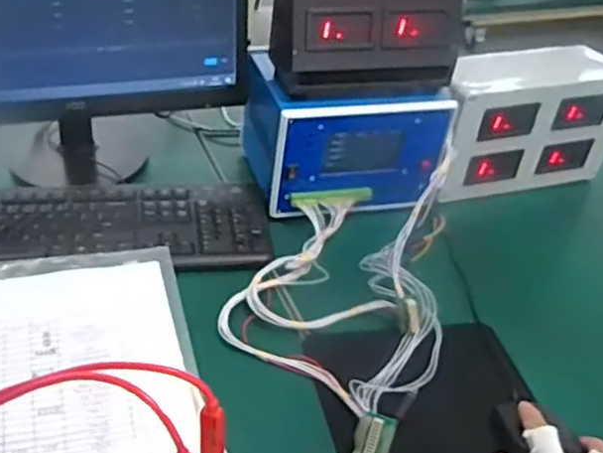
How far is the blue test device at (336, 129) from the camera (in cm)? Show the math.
Opposite edges: (241, 133), (448, 133)
Actual size: about 25.7 cm
Size in pixels = 448 - 241 = 207 px
Focal length: about 690 px
Distance from the camera = focal length * actual size / size in pixels = 690 * 25.7 / 207 = 85.7 cm
